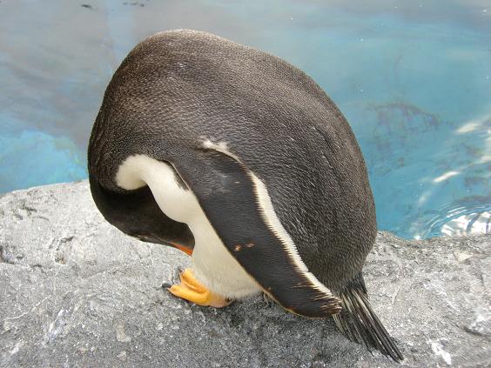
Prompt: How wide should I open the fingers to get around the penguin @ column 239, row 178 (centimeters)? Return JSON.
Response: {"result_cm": 29.2}

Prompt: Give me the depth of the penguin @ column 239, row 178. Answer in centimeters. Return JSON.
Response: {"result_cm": 94.4}

